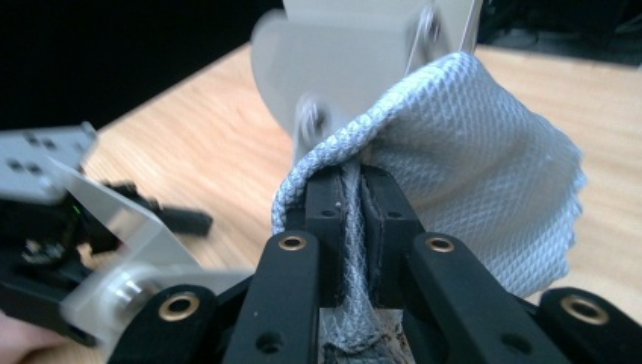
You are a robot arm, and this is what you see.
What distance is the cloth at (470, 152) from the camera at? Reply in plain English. It's 3.9 inches away.
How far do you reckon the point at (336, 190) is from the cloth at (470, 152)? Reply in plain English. My estimate is 1.7 inches.
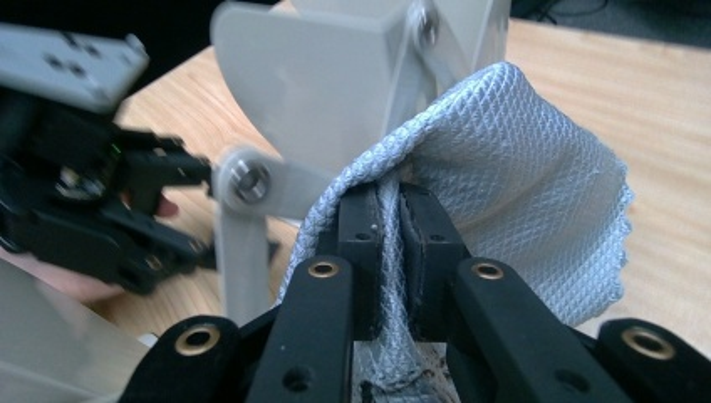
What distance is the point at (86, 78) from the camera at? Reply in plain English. It's 5.4 inches away.
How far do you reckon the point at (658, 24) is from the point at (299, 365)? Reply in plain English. My estimate is 69.6 inches.
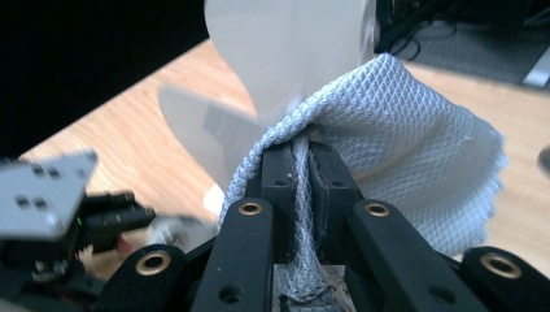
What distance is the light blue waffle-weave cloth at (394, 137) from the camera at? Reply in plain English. It's 4.1 inches away.
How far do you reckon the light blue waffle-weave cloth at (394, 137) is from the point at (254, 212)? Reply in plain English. My estimate is 2.5 inches.
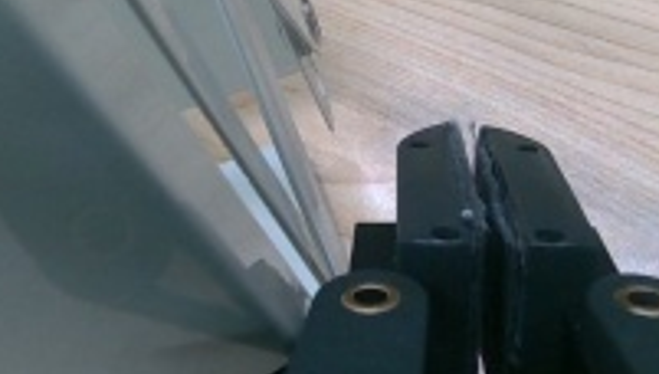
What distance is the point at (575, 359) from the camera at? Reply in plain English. It's 2.9 inches away.
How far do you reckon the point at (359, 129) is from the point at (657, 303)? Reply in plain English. My estimate is 4.3 inches.
